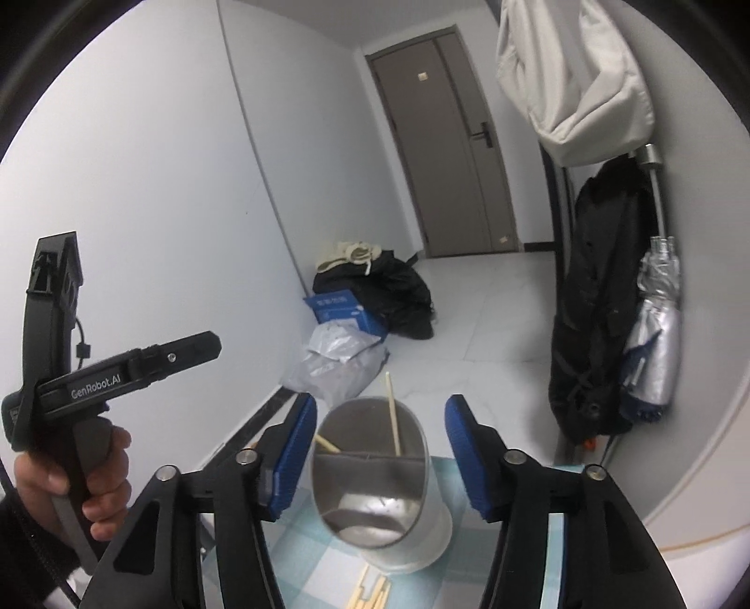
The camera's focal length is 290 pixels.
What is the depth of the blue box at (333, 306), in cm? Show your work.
True size ≈ 36.5 cm
Endpoints: (304, 299), (376, 317)
Size in the image = sqrt((376 - 304)^2 + (317 - 299)^2) = 74 px
Distance from the camera = focal length * true size / size in the image = 290 * 36.5 / 74 = 143.0 cm
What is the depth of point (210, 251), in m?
0.956
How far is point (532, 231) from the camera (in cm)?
202.2
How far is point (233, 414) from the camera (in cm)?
104.3
